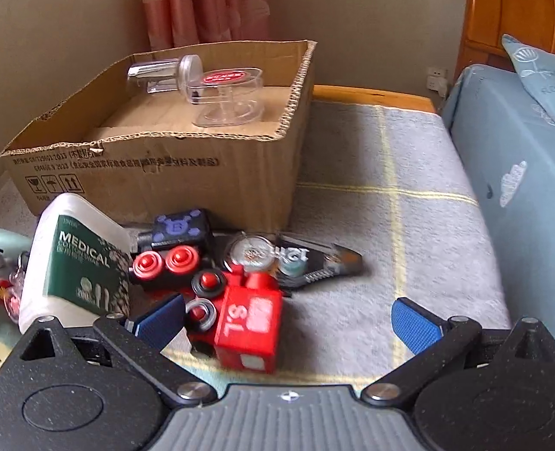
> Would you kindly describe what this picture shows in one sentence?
A gripper with blue-padded fingers reaches toward a cluster of red, black and white objects on a grey cloth, in front of an open brown box holding clear containers.
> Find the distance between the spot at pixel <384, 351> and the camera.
15.9 cm
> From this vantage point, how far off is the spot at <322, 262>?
19.3 cm
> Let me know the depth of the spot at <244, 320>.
14.9 cm
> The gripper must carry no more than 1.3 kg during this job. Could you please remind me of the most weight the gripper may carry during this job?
The gripper may carry no more than 1.3 kg.
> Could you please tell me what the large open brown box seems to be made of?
It seems to be made of cardboard.
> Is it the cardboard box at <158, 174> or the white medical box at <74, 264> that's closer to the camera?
The white medical box
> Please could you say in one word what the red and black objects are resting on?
Cloth
